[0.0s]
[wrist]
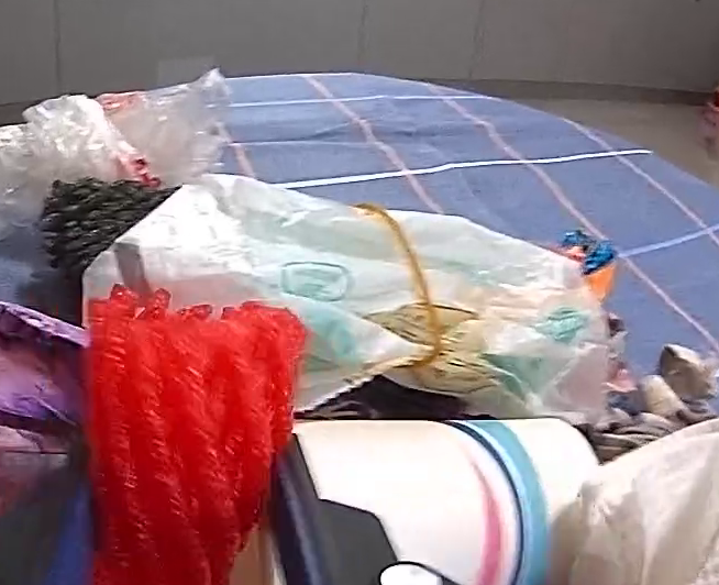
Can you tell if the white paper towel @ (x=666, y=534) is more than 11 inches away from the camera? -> No.
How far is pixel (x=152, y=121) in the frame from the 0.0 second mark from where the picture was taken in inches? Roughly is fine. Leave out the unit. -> 10
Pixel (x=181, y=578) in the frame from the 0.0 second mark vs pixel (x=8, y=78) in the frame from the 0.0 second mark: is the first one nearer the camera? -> Yes.
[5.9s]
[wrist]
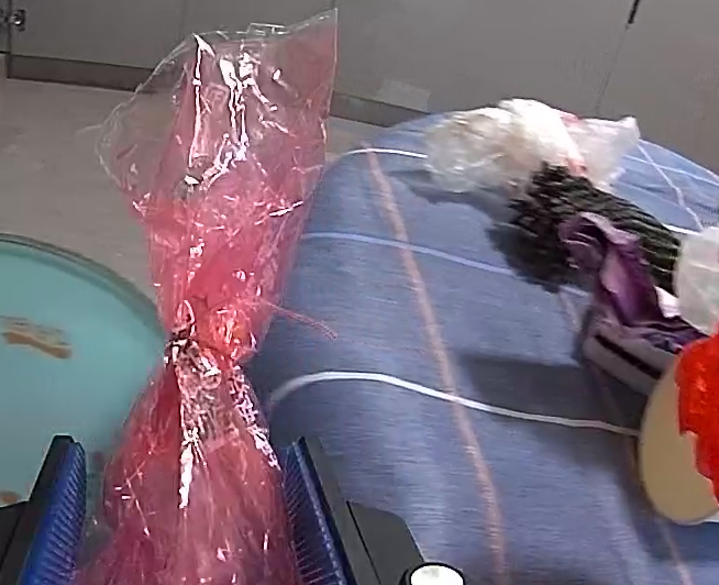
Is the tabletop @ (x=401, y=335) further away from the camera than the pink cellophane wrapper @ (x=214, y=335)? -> Yes.
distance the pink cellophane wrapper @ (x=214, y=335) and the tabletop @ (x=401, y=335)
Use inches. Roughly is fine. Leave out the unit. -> 6
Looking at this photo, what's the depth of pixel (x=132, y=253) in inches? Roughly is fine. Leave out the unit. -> 48
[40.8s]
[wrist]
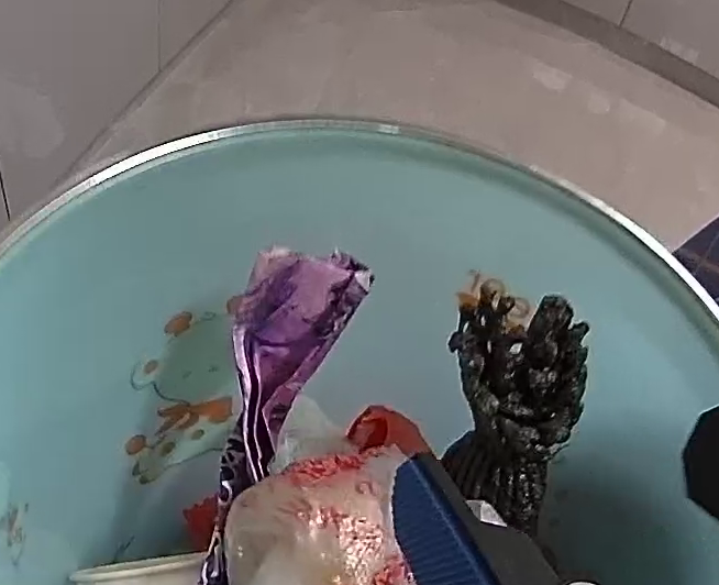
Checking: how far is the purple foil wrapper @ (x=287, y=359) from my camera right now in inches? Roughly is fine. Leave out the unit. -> 8
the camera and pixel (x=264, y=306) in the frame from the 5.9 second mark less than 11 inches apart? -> Yes.
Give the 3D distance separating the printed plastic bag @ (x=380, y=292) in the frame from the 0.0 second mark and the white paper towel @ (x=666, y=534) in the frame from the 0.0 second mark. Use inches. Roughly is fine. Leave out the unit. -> 3
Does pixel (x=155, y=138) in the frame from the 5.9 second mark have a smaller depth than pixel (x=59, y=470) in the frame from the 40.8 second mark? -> Yes.
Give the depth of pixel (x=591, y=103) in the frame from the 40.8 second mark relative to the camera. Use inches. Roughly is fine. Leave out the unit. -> 57
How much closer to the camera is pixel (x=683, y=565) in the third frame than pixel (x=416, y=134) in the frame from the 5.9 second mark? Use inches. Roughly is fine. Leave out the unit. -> 9
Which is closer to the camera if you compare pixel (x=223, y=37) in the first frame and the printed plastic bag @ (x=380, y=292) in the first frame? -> printed plastic bag @ (x=380, y=292) in the first frame
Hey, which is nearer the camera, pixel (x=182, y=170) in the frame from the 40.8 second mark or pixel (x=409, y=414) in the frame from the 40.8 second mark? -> pixel (x=182, y=170) in the frame from the 40.8 second mark
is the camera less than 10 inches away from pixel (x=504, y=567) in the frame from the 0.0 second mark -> Yes.
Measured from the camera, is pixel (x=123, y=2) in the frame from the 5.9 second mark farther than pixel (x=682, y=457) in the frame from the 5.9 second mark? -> Yes.
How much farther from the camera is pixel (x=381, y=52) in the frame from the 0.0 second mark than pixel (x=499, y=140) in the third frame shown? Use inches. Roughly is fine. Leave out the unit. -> 26
